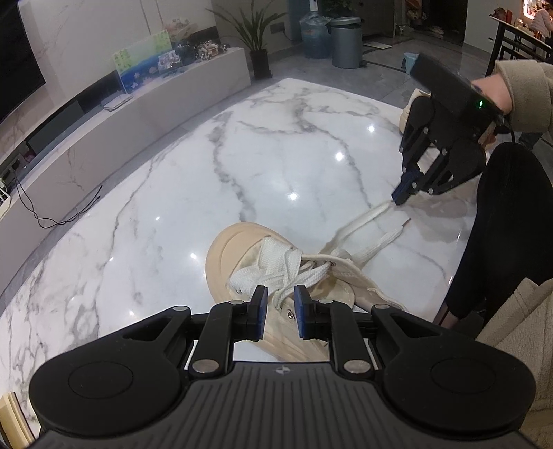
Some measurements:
Input: Pixel (283, 206) is how far from the camera? Answer in a sentence.
Output: It's roughly 367 mm from the lens.
Input: From where this photo was taken, how far away is the beige platform shoe located at (242, 256)? Tell me briefly.
Output: Close to 253 mm.
Input: distance camera the low white cabinet located at (121, 114)
Answer in a sentence.
Output: It's roughly 1086 mm from the lens.
Input: Which is nearer to the camera, would you say: the white marble table located at (242, 155) or pixel (191, 40)? Answer in a sentence.
Output: The white marble table located at (242, 155) is the nearer one.
Input: What distance separates pixel (319, 97) from the camera? Tell me briefly.
Output: 566 mm or so.
Input: Pixel (302, 245) closer than pixel (185, 41)?
Output: yes
Input: Work out how far the white marble table located at (242, 155) is from the beige platform shoe located at (242, 256). Tell me briefly.
Output: Just about 257 mm.
Input: What's the distance to pixel (166, 187) from the camera position? Tell me briefly.
Output: Looks like 430 mm.
